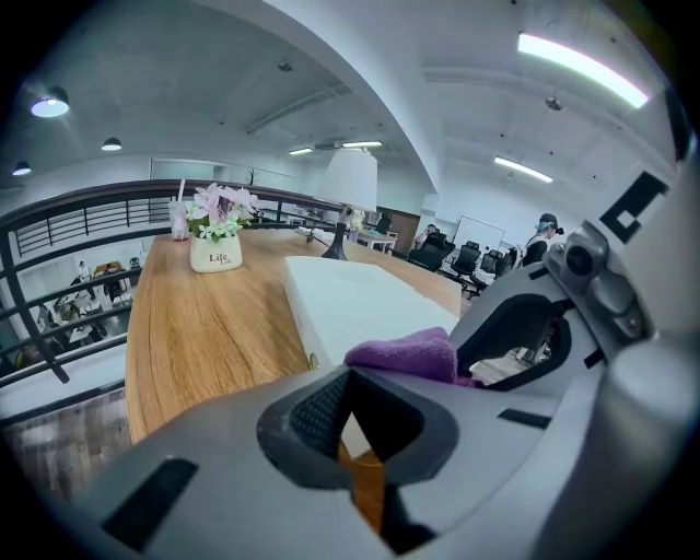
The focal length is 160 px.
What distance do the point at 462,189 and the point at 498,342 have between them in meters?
5.067

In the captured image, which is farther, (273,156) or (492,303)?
(273,156)

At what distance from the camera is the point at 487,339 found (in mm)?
90

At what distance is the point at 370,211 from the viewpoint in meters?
0.529

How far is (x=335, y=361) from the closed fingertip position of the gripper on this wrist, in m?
0.040

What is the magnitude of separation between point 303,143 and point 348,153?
6.253m

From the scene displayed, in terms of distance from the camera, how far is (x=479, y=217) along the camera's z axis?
3.414 meters

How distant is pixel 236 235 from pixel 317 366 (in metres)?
0.380

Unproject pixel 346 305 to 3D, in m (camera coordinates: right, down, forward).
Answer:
(-0.005, 0.031, 0.216)

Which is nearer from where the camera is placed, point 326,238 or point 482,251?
point 326,238

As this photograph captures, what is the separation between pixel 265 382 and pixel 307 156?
23.424 ft

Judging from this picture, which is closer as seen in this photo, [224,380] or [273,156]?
[224,380]

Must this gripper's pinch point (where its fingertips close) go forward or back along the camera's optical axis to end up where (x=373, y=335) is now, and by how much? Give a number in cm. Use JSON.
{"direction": "forward", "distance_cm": 6.3}

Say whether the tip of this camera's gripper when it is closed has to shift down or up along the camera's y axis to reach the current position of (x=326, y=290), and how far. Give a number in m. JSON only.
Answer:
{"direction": "up", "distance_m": 0.042}

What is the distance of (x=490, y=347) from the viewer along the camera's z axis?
9.0cm

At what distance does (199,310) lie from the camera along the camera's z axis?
0.682 feet

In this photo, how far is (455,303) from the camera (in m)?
0.490

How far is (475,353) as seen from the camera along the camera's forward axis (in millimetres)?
92

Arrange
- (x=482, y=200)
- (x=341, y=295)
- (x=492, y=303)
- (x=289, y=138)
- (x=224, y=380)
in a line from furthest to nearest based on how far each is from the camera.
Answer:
(x=289, y=138), (x=482, y=200), (x=341, y=295), (x=224, y=380), (x=492, y=303)

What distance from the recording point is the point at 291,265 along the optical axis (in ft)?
0.987

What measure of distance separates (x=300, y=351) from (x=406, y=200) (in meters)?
5.081

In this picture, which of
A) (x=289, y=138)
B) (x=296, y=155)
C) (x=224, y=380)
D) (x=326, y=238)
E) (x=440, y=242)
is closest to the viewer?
(x=224, y=380)

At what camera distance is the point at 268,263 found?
0.441 meters

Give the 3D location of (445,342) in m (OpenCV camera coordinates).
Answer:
(0.052, 0.033, 0.079)

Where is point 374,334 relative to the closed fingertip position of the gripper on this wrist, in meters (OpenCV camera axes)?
(0.019, 0.003, 0.065)

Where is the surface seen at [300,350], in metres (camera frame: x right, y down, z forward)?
(-0.065, 0.090, 0.203)

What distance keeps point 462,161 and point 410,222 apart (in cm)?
224.9
